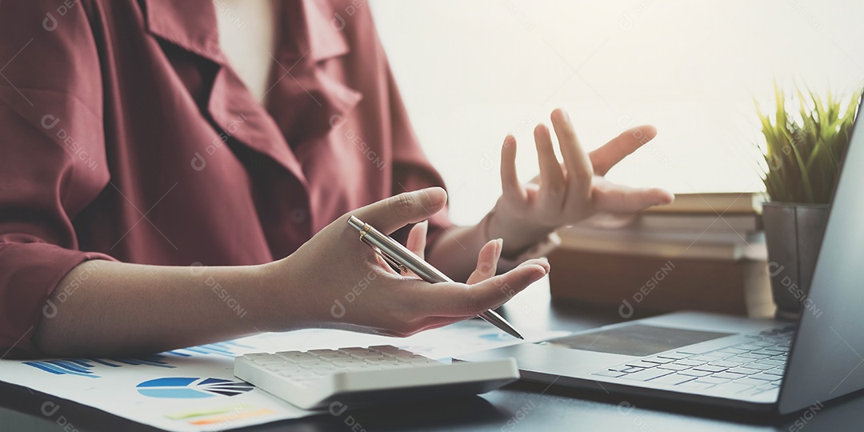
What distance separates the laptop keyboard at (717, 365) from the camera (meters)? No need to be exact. Approx. 0.65 meters.
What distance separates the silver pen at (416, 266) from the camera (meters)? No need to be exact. Approx. 0.64 meters.
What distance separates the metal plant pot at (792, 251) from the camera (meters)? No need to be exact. Approx. 1.00 meters.
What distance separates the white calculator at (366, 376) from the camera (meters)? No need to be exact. Approx. 0.54 meters.
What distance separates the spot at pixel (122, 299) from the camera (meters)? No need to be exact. Approx. 0.75 meters.
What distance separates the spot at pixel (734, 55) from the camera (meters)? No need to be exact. Approx. 1.28 meters.
